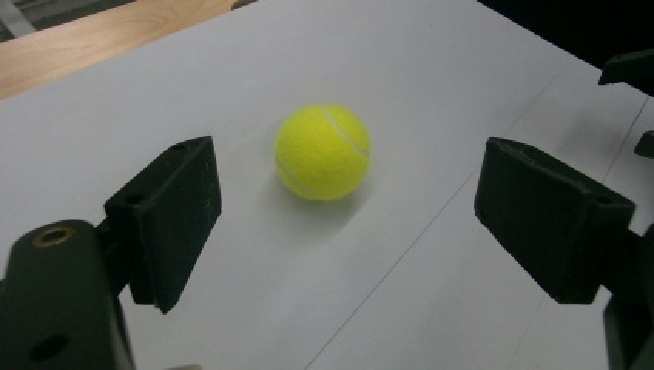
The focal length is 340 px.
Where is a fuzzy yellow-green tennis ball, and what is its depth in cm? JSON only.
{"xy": [323, 142], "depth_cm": 20.6}
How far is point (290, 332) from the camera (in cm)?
20.0
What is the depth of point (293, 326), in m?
0.202
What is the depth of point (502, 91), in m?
0.361
